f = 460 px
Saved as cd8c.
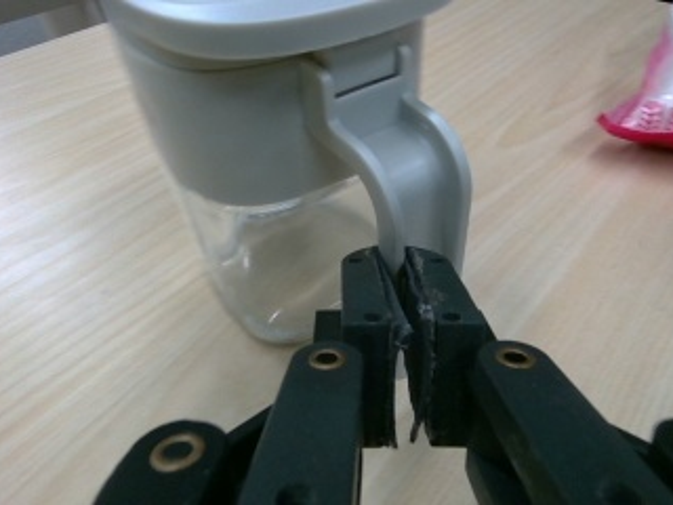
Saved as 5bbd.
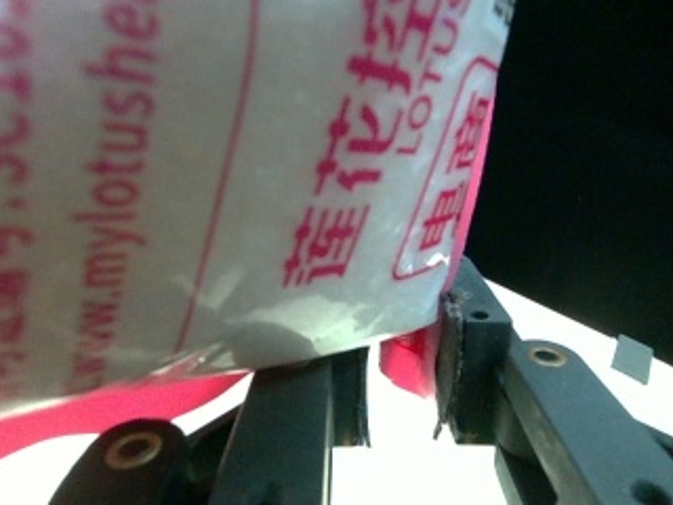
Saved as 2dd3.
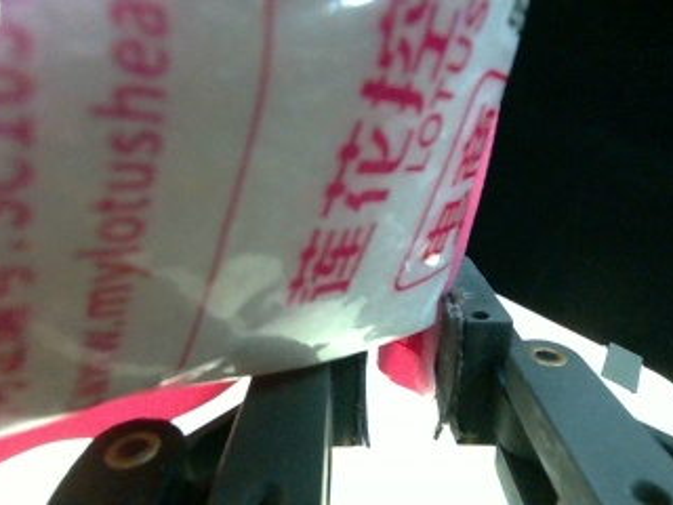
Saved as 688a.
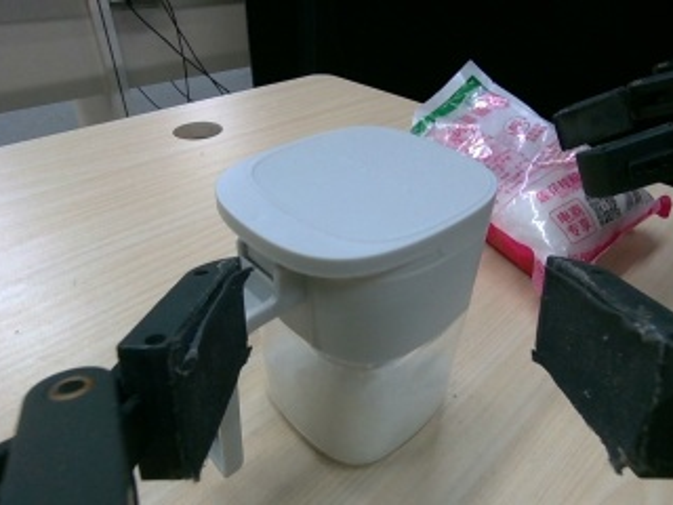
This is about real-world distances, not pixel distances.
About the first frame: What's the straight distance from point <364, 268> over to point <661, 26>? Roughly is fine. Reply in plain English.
The distance of point <364, 268> from point <661, 26> is about 40 cm.
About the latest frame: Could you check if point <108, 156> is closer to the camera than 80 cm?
Yes
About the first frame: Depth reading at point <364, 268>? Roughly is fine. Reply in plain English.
Judging by eye, point <364, 268> is 9 cm from the camera.
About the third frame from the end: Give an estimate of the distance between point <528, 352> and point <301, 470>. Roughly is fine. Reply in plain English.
The straight-line distance between point <528, 352> and point <301, 470> is 4 cm.
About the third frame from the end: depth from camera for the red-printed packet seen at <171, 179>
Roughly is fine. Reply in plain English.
The range from the camera to the red-printed packet seen at <171, 179> is 4 cm.
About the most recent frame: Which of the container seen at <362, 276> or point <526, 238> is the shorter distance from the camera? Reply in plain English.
Looking at the container seen at <362, 276> and point <526, 238>, what sits nearer the lens is the container seen at <362, 276>.
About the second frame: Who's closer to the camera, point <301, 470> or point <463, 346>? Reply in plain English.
Looking at point <301, 470> and point <463, 346>, the camera sits closer to point <301, 470>.
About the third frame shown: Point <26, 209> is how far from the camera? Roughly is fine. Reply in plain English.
The estimated depth of point <26, 209> from the camera is 4 cm.
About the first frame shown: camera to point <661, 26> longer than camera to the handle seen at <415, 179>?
Yes
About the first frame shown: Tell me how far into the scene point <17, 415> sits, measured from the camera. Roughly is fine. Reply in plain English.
The camera sees point <17, 415> at a depth of 15 cm.
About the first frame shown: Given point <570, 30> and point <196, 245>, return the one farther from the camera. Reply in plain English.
Looking at point <570, 30> and point <196, 245>, the one further back is point <570, 30>.
